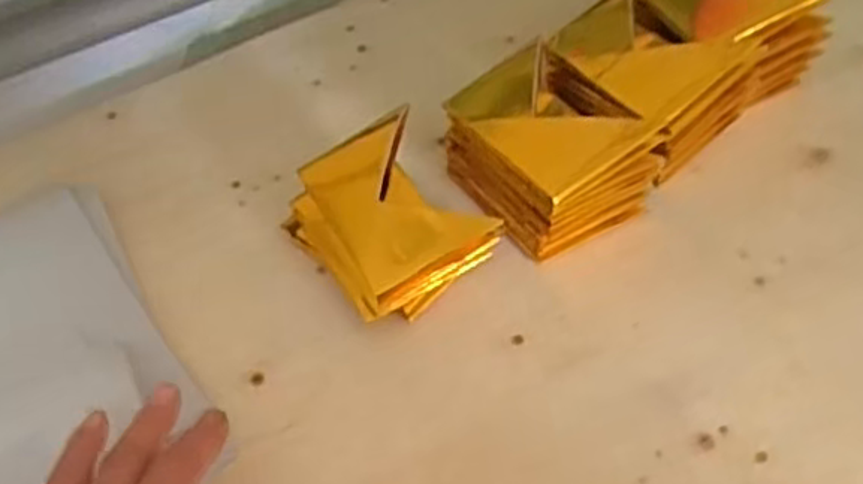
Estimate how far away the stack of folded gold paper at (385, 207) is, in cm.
51.5
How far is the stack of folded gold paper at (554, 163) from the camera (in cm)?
53.2
